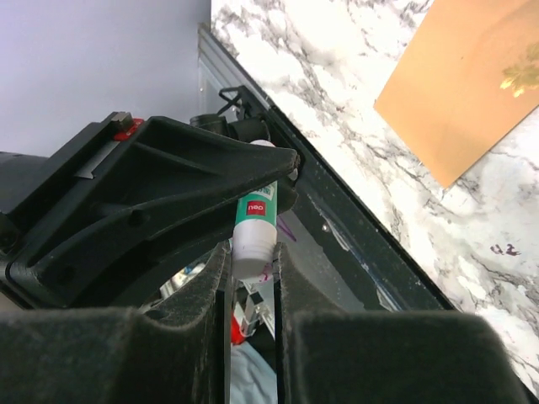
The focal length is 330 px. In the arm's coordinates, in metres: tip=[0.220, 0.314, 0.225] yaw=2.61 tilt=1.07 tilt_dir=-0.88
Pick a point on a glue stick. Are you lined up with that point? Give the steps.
Glue stick: at (255, 231)
Where the gripper would land if it went straight down: (516, 148)
Offset right in the image ~ 0.000 m
Offset up in the image ~ 0.010 m (measured parallel to the ground, though from here the point appears below the landing spot)
Image right, in the arm's axes = (cos(yaw), sin(yaw)) = (cos(2.61), sin(2.61)) = (-0.862, 0.507)
Image up, in the arm's axes = (-sin(yaw), cos(yaw)) = (-0.507, -0.862)
Move = offset right * image right + offset up * image up = 0.000 * (-0.862, 0.507) + 0.010 * (-0.507, -0.862) = (-0.005, -0.009) m
Goal = tip + move = (0.220, 0.314) + (-0.005, -0.009) = (0.215, 0.305) m
Distance to move = sqrt((-0.005)**2 + (-0.009)**2) = 0.010 m
Lined up (within 0.02 m)? 0.010 < 0.02, so yes
